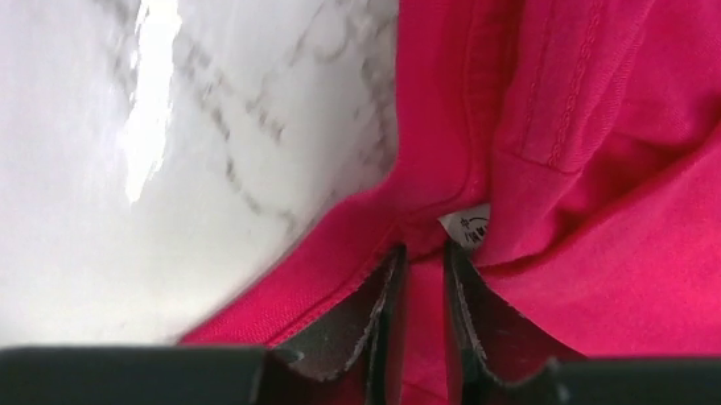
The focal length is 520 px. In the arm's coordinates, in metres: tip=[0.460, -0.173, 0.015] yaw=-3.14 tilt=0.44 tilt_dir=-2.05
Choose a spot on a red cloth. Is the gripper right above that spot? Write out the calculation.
Red cloth: pixel (621, 53)
Going straight down, the gripper lands at: (421, 259)
Gap right in the picture ~ 0.044 m
Gap up in the picture ~ 0.059 m
Picture right, in the arm's axes = (cos(yaw), sin(yaw)) = (cos(-3.14), sin(-3.14)) = (-1.000, -0.002)
Picture up, in the arm's axes = (-sin(yaw), cos(yaw)) = (0.002, -1.000)
Move = gap right * picture right + gap up * picture up = 0.044 * (-1.000, -0.002) + 0.059 * (0.002, -1.000) = (-0.044, -0.059) m
Target = tip + move = (0.460, -0.173) + (-0.044, -0.059) = (0.416, -0.232) m
Length of the move = sqrt((-0.044)**2 + (-0.059)**2) = 0.074 m
Lined up (within 0.02 m)? 0.074 >= 0.02, so no
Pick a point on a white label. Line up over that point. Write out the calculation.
White label: pixel (465, 226)
Going straight down, the gripper lands at: (421, 259)
Gap right in the picture ~ 0.011 m
Gap up in the picture ~ 0.012 m
Picture right, in the arm's axes = (cos(yaw), sin(yaw)) = (cos(-3.14), sin(-3.14)) = (-1.000, -0.002)
Picture up, in the arm's axes = (-sin(yaw), cos(yaw)) = (0.002, -1.000)
Move = gap right * picture right + gap up * picture up = 0.011 * (-1.000, -0.002) + 0.012 * (0.002, -1.000) = (-0.011, -0.012) m
Target = tip + move = (0.460, -0.173) + (-0.011, -0.012) = (0.449, -0.185) m
Length of the move = sqrt((-0.011)**2 + (-0.012)**2) = 0.016 m
Lined up before the move (within 0.02 m)? 0.016 < 0.02, so yes
